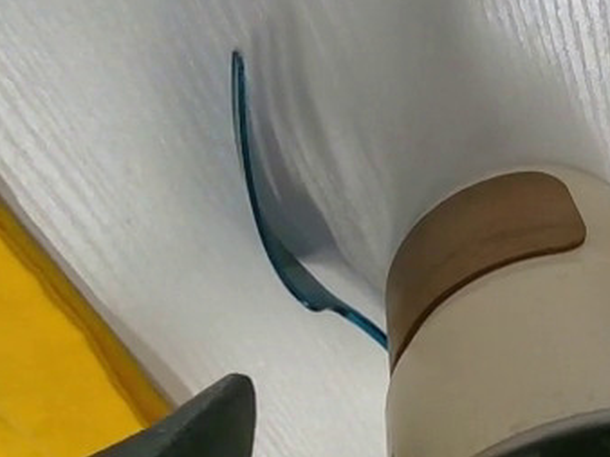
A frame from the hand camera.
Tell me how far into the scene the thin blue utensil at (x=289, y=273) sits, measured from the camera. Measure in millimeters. 173 mm
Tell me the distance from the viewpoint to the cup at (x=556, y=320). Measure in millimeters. 109 mm
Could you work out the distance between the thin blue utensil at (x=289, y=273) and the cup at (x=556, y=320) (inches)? 3.1 in
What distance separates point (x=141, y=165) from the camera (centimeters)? 16.5 cm
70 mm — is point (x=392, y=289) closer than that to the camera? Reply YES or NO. NO
